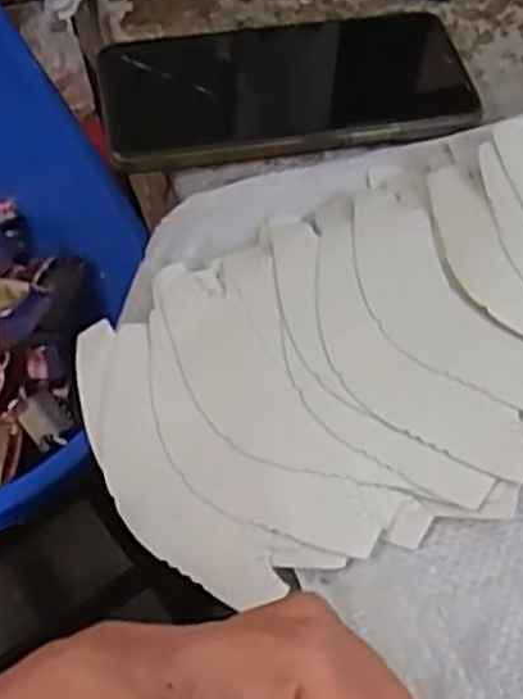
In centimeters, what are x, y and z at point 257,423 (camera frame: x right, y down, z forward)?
(-0.1, 2.5, 29.4)

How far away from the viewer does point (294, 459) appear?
0.286 meters

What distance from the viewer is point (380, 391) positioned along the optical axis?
0.290 meters

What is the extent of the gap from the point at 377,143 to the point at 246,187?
6.4 cm

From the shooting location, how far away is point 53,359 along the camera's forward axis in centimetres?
48.4

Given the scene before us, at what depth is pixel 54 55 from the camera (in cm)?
105.9

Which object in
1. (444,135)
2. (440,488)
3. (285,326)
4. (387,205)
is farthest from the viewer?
(444,135)

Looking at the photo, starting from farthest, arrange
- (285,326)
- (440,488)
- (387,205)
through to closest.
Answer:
(387,205) > (285,326) > (440,488)

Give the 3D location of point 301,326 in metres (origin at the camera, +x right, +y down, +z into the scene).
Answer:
(0.014, -0.008, 0.306)

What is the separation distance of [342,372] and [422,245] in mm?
62

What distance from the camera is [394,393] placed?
289mm

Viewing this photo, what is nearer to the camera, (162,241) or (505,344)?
(505,344)

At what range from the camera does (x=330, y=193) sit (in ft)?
1.156

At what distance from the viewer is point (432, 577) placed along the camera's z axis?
267 mm

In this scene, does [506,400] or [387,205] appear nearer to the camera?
[506,400]

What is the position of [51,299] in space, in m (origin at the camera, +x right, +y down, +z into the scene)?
(-0.117, -0.028, 0.484)

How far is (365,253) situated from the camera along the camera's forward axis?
0.320 metres

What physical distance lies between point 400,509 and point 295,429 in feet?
0.144

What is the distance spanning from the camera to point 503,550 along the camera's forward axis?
27.1 centimetres

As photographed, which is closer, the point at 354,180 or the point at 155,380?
the point at 155,380

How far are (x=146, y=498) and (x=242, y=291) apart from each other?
0.273ft

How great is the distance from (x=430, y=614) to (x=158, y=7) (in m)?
0.327

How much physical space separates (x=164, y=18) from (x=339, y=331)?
218 mm
